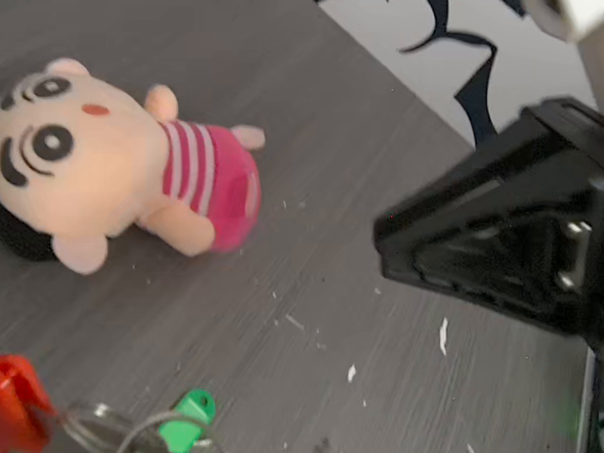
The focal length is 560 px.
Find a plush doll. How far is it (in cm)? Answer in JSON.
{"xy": [95, 161], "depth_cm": 32.0}
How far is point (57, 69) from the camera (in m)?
0.377
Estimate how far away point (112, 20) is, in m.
0.520
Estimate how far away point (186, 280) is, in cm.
40.6
